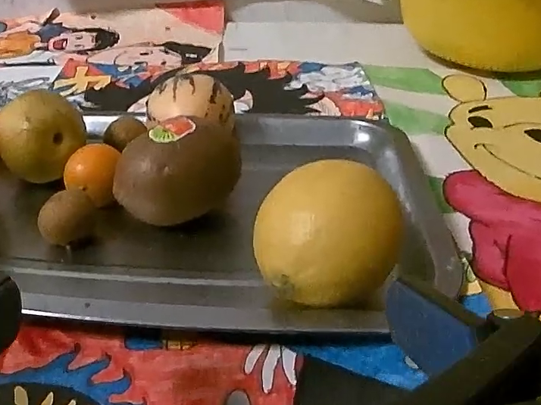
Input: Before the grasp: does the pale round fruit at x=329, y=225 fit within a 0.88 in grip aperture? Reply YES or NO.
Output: NO
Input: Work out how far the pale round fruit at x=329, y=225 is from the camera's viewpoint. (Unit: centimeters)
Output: Estimated at 19.2 cm.
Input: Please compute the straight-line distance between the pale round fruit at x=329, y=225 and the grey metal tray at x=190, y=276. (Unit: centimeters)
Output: About 7.9 cm apart.
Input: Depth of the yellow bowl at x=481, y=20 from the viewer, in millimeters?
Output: I'd estimate 421 mm.
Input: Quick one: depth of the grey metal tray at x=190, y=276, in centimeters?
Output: Maybe 24.6 cm.
